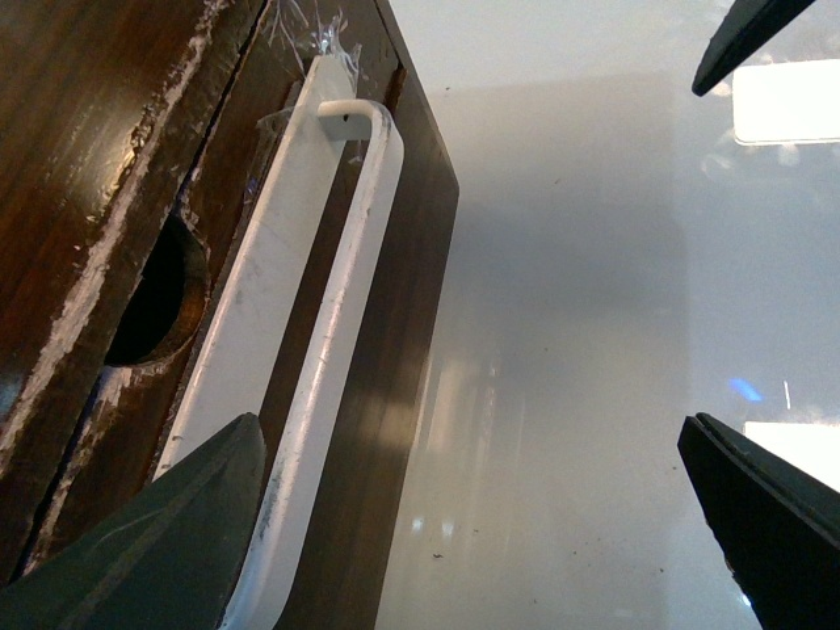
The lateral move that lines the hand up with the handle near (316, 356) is 3.6 cm to the left.
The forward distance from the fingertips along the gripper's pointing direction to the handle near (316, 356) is 4.0 cm.
